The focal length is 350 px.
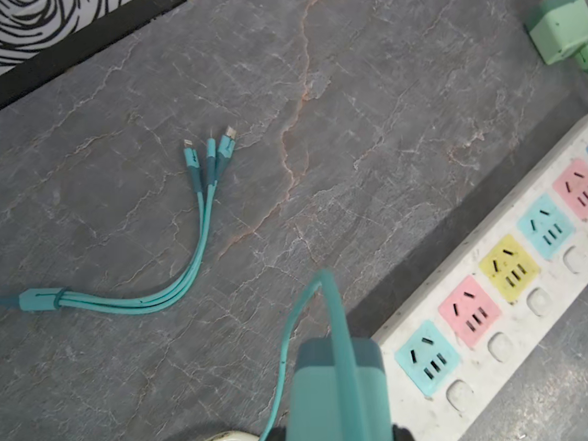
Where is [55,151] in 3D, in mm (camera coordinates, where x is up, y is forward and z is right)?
(45, 282, -168)

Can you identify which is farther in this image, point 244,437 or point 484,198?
point 484,198

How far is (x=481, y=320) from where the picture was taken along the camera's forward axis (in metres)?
0.221

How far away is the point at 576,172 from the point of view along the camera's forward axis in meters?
0.242

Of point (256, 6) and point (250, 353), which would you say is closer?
point (250, 353)

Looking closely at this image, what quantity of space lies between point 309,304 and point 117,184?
0.161 m

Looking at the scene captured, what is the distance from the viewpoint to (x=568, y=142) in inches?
9.82

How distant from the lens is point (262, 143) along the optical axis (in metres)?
0.282

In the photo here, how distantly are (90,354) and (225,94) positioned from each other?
0.199m

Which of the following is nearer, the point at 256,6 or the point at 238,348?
the point at 238,348

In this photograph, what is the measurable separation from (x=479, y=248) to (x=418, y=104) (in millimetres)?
125

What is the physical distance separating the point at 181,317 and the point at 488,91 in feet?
0.980

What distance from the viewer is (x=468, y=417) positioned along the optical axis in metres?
0.209

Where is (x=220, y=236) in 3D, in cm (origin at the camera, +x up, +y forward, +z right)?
(-1.2, 26.7, -5.2)

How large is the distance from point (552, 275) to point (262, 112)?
24.4 centimetres

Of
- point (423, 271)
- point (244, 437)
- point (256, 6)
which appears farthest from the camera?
point (256, 6)

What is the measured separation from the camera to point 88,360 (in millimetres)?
252

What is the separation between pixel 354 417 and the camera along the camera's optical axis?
0.267ft

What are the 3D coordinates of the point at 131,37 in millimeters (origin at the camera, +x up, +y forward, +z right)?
(132, 301, -123)

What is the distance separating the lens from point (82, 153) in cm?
28.2

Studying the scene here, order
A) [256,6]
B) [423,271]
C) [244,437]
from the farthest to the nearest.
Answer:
[256,6]
[423,271]
[244,437]

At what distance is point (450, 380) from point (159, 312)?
0.203m

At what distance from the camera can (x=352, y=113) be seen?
286 millimetres
